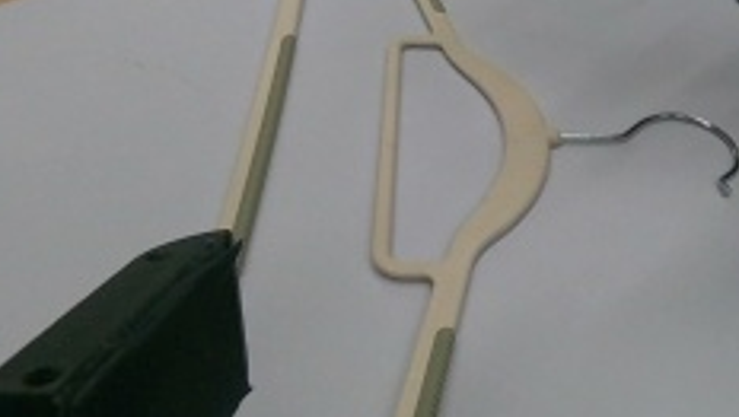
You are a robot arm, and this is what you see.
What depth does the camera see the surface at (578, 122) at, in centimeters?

It's roughly 29.8 cm from the lens.

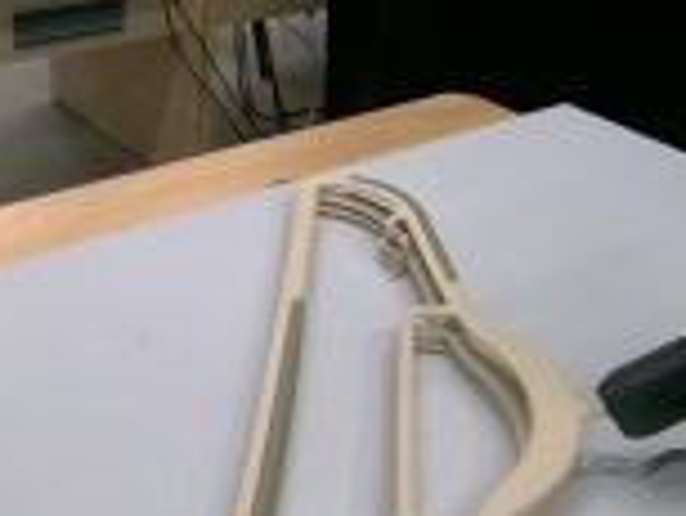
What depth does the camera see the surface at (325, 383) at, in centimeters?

It's roughly 44.0 cm from the lens.

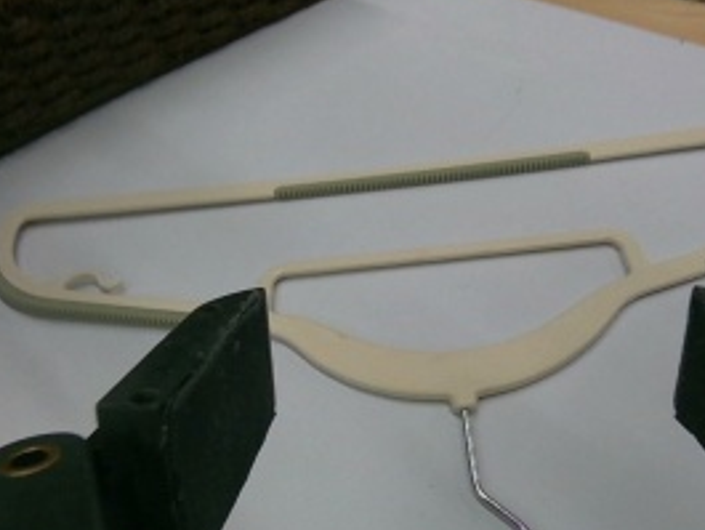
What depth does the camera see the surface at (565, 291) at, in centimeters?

It's roughly 21.5 cm from the lens.

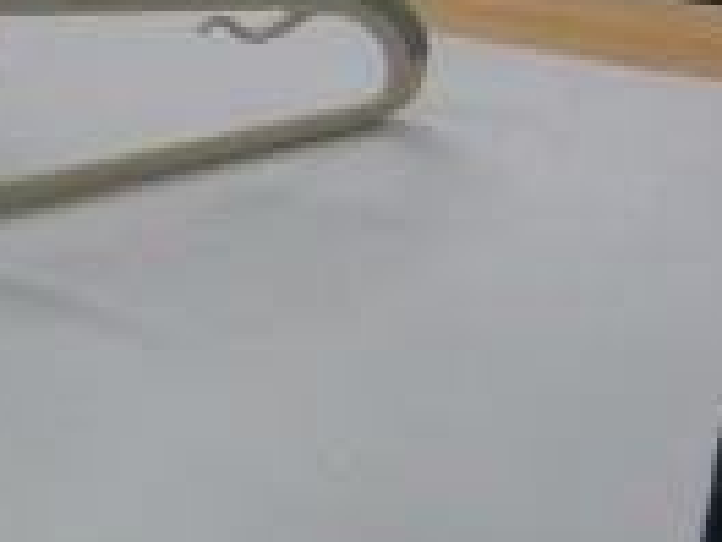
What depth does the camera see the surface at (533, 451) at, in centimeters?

It's roughly 27.2 cm from the lens.

